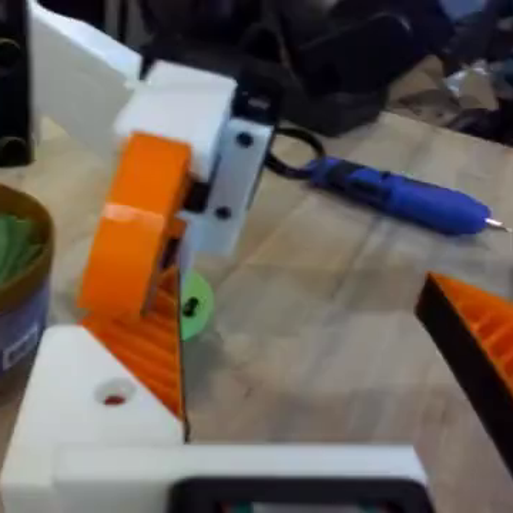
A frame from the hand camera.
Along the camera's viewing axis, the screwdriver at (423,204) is 22.2 inches out.
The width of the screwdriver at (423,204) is 1.8 inches.
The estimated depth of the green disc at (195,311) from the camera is 15.6 inches.
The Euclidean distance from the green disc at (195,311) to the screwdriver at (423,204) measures 12.5 inches.
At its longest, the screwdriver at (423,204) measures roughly 9.6 inches.
